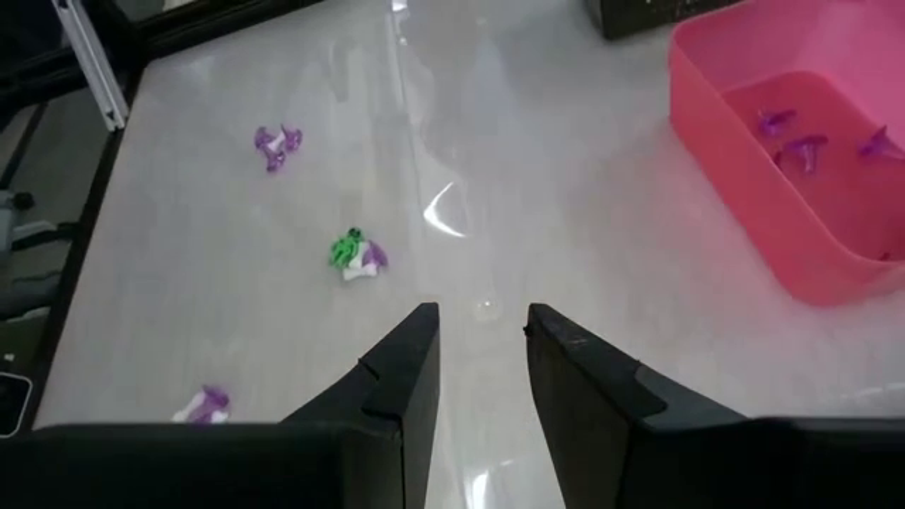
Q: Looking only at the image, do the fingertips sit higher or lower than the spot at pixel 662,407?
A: Higher
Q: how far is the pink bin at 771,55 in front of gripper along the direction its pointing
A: 0.244 m
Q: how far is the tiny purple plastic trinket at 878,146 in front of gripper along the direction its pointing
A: 0.187 m
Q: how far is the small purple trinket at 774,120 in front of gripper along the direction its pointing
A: 0.218 m
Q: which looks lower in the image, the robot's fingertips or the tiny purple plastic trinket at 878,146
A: The robot's fingertips
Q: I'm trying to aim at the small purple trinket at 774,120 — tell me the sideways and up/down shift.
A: 0.204 m right, 0.031 m up
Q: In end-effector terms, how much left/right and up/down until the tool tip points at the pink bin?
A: 0.210 m right, 0.072 m up
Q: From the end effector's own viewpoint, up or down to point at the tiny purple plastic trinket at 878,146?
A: Up
